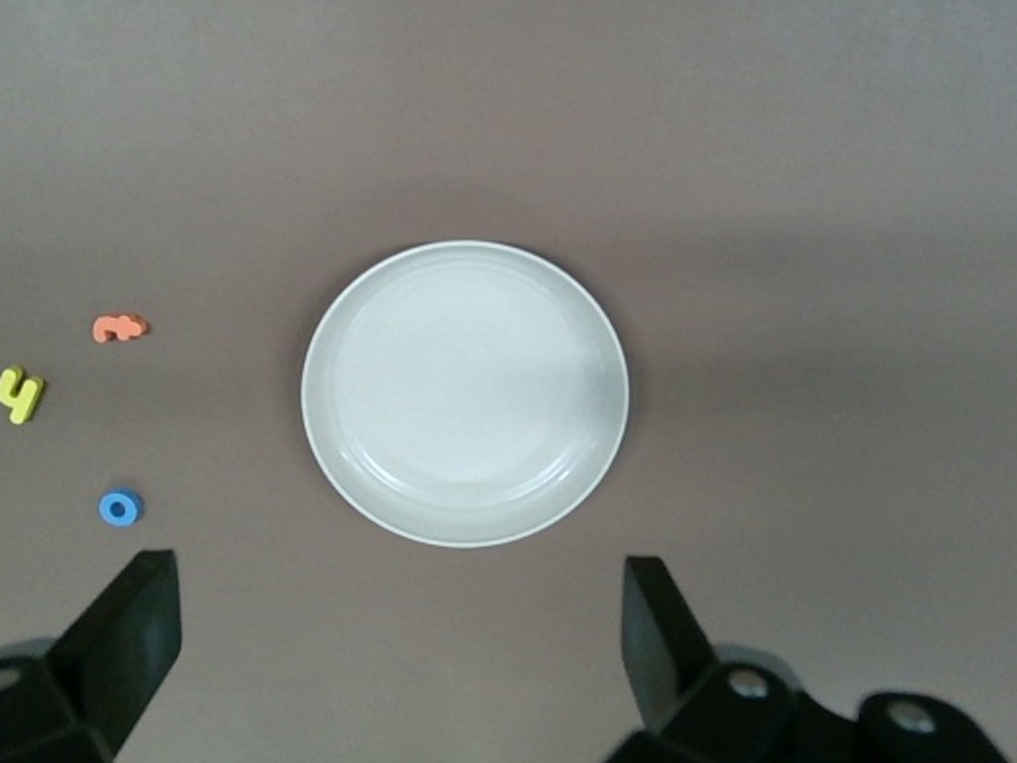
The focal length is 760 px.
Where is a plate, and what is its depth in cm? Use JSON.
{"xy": [467, 393], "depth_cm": 47.9}
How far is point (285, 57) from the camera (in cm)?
43.5
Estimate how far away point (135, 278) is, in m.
0.469
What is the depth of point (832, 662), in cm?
52.6
